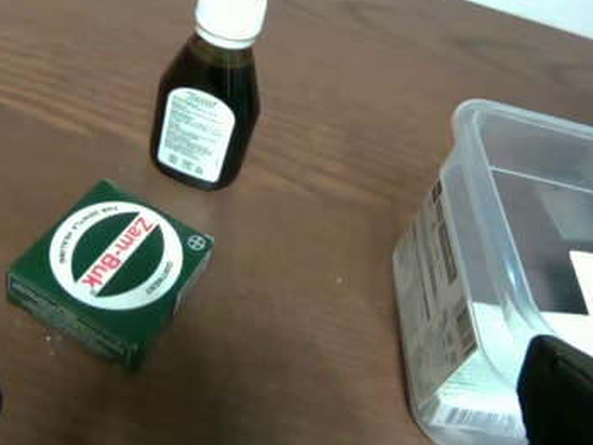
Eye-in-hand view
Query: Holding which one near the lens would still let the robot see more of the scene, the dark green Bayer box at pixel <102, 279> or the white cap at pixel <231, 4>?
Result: The white cap.
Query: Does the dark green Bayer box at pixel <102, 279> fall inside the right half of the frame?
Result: No.
